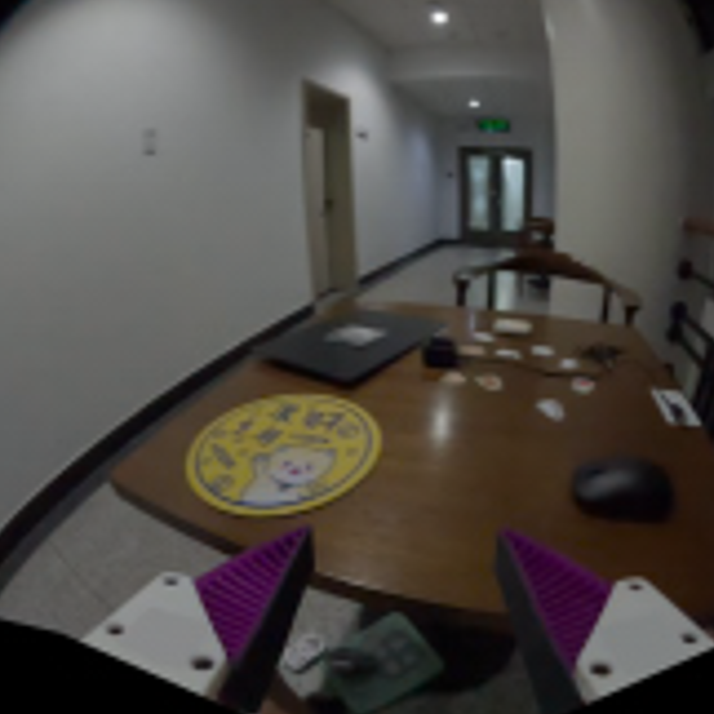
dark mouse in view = Yes.
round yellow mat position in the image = 286,454
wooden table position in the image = 463,454
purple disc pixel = No purple disc visible.
